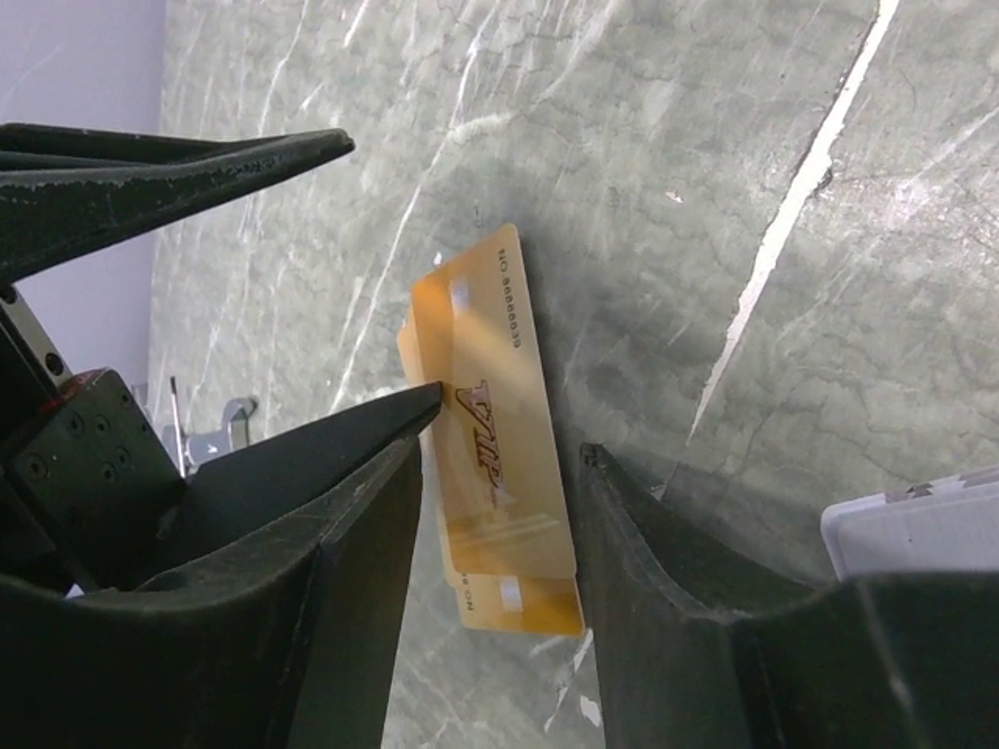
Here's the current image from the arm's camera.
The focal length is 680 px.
[INFO] the orange-gold rectangular plastic card near (469,347) lateral offset from the gripper axis: left by 0.9 centimeters
[INFO] jaw tips to the orange-gold rectangular plastic card near (469,347) forward along the gripper's pointing direction: 4.1 centimeters
